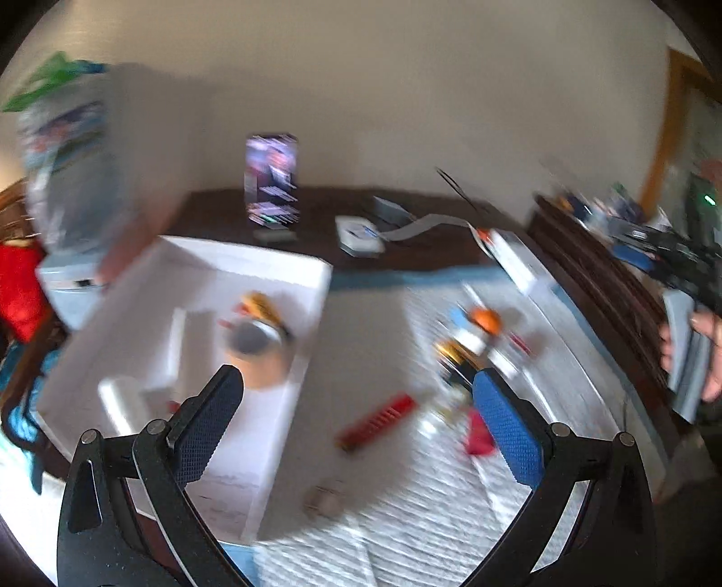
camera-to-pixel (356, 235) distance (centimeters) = 44
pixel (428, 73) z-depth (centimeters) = 51
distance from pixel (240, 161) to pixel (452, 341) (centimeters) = 61
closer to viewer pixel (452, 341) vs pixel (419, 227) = pixel (452, 341)
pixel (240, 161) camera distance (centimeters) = 58
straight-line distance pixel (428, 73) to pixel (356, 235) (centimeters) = 49
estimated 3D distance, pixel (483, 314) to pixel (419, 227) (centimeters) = 21
